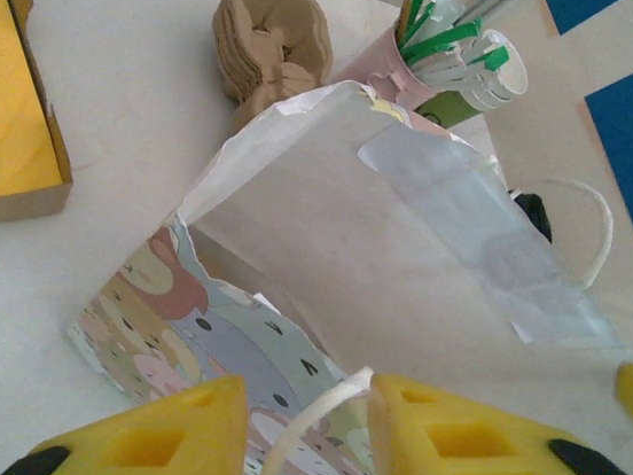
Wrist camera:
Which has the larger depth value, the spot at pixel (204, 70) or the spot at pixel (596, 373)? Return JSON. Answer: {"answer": "spot at pixel (204, 70)"}
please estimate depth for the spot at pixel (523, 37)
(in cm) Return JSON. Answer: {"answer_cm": 78}
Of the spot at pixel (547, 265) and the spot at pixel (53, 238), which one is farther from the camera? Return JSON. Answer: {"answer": "spot at pixel (53, 238)"}
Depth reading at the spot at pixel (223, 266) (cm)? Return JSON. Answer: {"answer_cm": 36}
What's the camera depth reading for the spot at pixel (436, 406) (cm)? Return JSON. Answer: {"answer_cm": 8}
